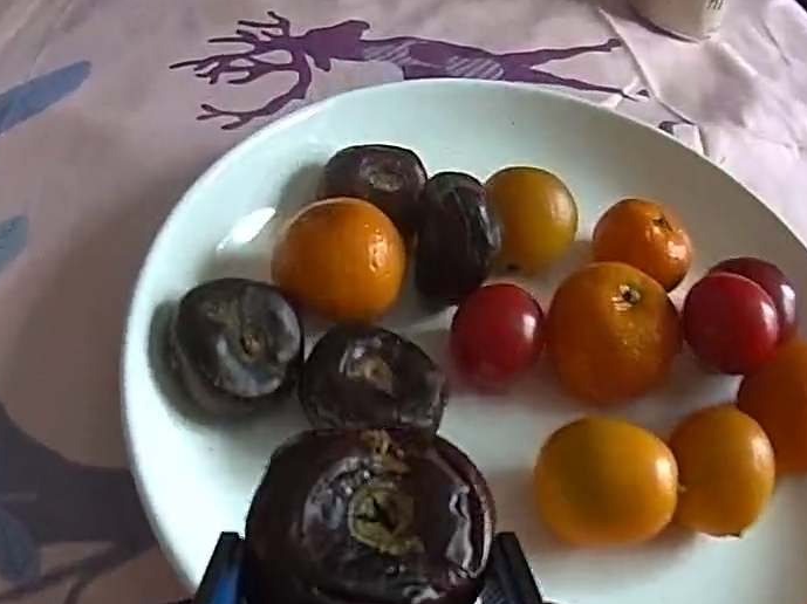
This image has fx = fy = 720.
If the picture were mirrored top-to-bottom, would the dark brown round fruit seen at (367,529) then sit nearer the bottom edge than the small orange seen at (341,248)?
Answer: no
Ranked by vertical place in the image, with rank 1 nearest the top edge, which of the small orange seen at (341,248) or the dark brown round fruit seen at (367,529) has the lower-numbered rank?
Answer: the small orange
